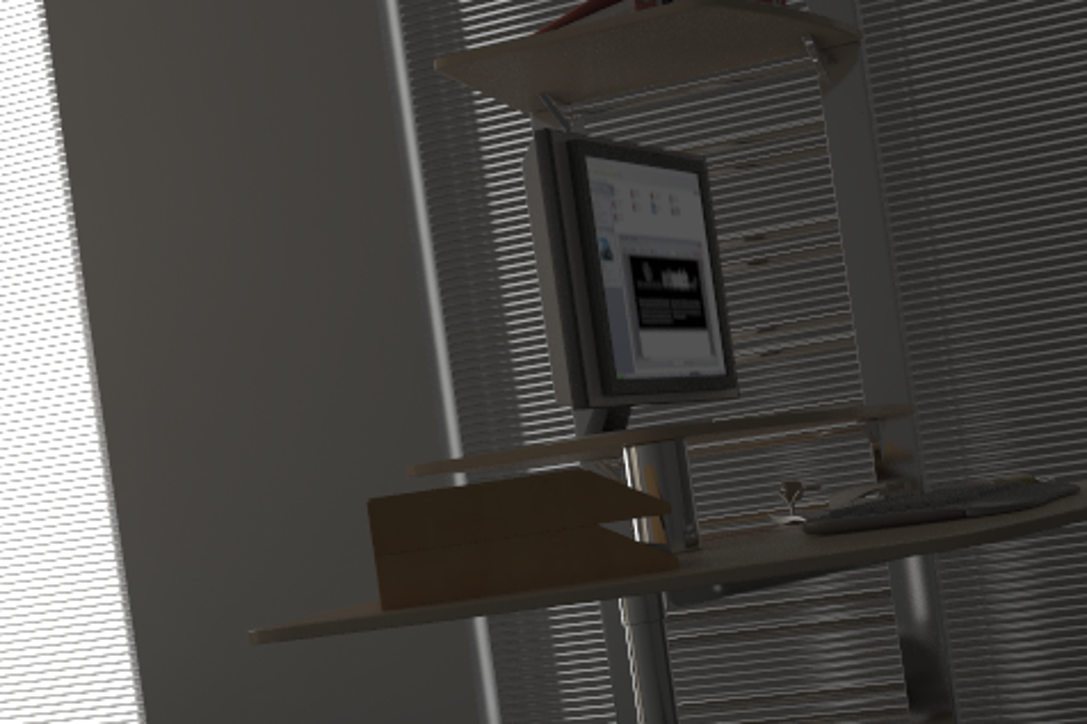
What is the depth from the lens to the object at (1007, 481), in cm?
302.5
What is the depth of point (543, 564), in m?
2.16
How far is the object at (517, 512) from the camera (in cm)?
219.3
